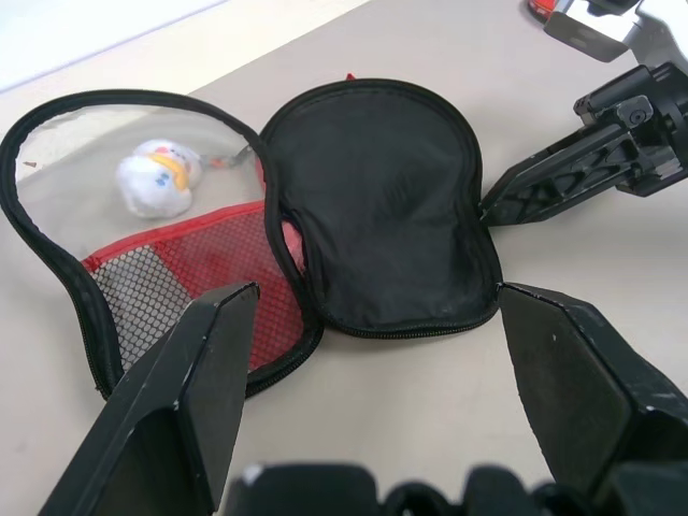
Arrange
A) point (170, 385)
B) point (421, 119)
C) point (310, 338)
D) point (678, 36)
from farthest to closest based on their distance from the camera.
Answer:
point (421, 119), point (310, 338), point (678, 36), point (170, 385)

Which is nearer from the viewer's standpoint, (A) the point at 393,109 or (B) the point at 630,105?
(B) the point at 630,105

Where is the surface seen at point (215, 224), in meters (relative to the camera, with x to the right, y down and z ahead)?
(-0.081, -0.024, 0.267)

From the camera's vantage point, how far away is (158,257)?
0.253 meters

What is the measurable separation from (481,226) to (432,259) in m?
0.042

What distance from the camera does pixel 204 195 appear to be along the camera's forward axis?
32.6cm

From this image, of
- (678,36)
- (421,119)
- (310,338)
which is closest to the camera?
(678,36)

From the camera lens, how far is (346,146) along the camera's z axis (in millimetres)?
339

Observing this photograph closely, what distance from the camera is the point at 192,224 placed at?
26.7 centimetres

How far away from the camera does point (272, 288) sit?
24.3cm

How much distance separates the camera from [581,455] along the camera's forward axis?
0.227 feet

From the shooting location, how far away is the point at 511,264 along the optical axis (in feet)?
0.854

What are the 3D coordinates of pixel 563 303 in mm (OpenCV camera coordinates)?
(41, 8, 79)

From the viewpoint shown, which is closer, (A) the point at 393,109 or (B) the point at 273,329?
(B) the point at 273,329

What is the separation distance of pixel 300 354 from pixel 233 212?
0.106m

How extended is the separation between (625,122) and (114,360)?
265 millimetres

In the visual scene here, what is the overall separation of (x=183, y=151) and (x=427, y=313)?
0.698 ft

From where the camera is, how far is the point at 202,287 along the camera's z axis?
9.69 inches

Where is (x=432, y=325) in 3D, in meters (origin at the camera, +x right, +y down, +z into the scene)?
(0.049, 0.035, 0.233)

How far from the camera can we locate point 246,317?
0.096 m

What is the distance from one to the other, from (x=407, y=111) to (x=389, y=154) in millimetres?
58

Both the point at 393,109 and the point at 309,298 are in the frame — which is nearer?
the point at 309,298

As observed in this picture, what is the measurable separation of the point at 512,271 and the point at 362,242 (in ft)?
0.308
